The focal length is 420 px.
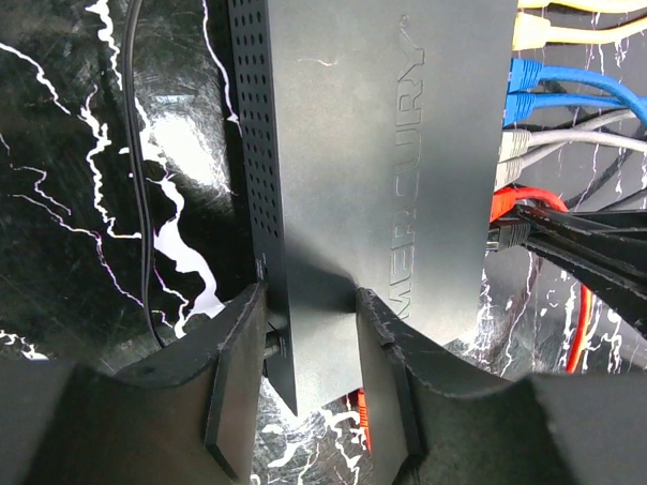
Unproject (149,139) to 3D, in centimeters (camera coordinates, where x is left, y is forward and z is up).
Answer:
(5.0, 12.0, 3.0)

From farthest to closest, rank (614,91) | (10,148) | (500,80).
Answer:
(614,91) → (500,80) → (10,148)

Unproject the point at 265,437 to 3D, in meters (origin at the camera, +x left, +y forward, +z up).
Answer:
(0.026, 0.184, -0.087)

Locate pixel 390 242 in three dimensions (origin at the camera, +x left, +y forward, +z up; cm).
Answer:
(-2.4, 15.1, 0.0)

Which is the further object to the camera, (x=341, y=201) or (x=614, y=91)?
(x=614, y=91)

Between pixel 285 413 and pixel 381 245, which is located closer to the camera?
pixel 381 245

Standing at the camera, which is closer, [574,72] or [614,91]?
[574,72]

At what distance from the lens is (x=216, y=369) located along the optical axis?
0.08 meters

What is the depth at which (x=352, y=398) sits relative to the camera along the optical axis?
209mm

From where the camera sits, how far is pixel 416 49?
5.09 inches

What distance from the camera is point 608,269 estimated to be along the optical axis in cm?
18.7

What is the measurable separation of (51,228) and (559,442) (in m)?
0.12

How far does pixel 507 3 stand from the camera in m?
0.14

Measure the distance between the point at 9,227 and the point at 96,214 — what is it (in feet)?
0.07

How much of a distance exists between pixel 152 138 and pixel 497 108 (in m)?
0.12

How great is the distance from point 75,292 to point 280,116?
0.08 m

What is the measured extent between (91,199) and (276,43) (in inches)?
2.63

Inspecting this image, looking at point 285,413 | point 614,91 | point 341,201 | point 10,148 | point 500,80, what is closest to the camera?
point 10,148

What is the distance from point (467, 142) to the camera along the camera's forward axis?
0.16 meters

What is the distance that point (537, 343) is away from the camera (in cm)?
30.5

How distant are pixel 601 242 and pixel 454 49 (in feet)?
0.38

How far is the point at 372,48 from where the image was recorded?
0.12 metres

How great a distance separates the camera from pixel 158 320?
0.456 ft
